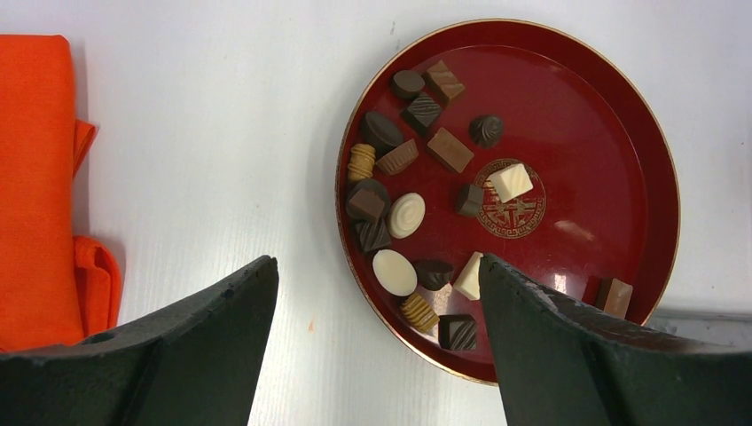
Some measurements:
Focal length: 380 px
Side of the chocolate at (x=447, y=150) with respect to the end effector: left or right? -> Right.
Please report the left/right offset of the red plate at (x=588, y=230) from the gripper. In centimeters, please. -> Right by 18.8 centimetres.
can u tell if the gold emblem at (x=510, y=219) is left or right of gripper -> Right.
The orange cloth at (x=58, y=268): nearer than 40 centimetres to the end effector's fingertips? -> Yes.
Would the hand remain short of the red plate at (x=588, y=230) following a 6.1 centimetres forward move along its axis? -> Yes.
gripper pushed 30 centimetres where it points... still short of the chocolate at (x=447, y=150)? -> No.
